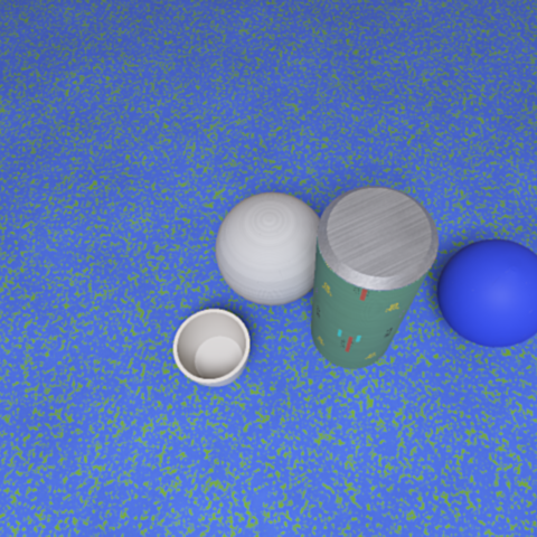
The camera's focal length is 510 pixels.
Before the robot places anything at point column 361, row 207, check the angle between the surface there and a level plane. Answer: 0°
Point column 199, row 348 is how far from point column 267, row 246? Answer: 3.6 in
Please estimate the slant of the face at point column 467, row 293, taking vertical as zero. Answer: 39°
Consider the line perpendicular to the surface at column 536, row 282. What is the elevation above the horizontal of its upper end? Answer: 64°
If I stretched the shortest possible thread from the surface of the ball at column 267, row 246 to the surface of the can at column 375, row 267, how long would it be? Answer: 0.2 in
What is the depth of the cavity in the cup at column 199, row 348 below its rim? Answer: 1.2 in
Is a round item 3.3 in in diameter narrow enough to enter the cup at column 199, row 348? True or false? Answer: false
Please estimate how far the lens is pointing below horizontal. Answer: 64°
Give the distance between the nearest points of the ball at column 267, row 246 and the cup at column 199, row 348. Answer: 0.5 in
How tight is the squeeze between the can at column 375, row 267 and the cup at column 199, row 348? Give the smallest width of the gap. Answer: 1.6 in
